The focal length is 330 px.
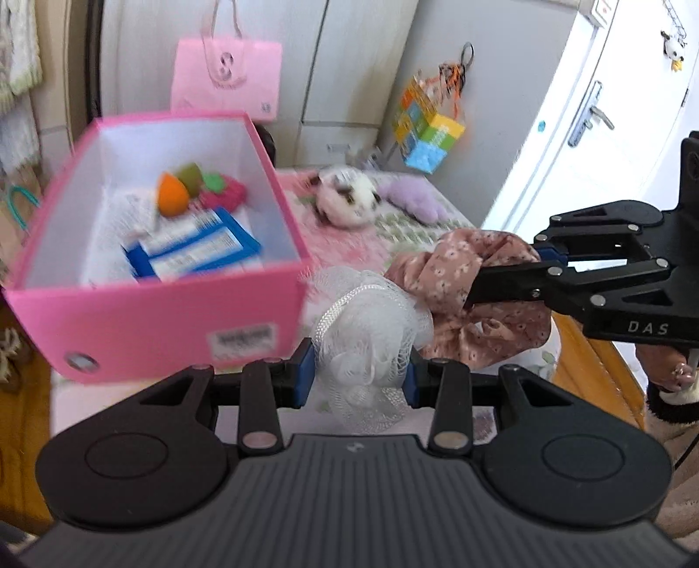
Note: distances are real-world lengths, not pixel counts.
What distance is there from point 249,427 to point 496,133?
0.916 metres

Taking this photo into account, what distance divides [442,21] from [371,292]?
1168 mm

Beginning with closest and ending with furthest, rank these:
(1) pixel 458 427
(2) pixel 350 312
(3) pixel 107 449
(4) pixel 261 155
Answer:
(3) pixel 107 449 < (1) pixel 458 427 < (2) pixel 350 312 < (4) pixel 261 155

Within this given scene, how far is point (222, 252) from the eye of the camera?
30.1 cm

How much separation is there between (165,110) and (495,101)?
0.982 metres

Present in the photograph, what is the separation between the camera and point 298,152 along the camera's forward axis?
118.4 cm

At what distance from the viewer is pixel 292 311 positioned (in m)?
0.216

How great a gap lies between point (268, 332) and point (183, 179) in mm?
249

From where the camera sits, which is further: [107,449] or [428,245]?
[428,245]

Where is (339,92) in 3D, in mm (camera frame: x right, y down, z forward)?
(-46, -647, 1070)

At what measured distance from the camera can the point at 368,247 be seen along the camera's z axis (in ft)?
1.325

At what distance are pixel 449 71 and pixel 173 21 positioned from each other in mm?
837

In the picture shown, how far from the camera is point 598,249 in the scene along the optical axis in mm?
163

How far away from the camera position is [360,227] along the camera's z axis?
431 millimetres

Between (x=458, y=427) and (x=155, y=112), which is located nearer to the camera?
(x=458, y=427)

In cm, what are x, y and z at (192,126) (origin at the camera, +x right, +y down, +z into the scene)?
(-19.9, -17.7, 34.3)

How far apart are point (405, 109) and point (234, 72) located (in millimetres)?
550

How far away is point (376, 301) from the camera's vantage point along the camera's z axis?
14.4 cm

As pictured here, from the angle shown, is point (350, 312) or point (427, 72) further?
point (427, 72)

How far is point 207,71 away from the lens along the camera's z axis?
72.1cm

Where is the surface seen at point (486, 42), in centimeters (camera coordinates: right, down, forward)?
(39.6, -66.7, 72.7)

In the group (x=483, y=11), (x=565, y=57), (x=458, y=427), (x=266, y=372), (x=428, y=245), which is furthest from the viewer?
(x=483, y=11)

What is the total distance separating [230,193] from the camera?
0.357 metres
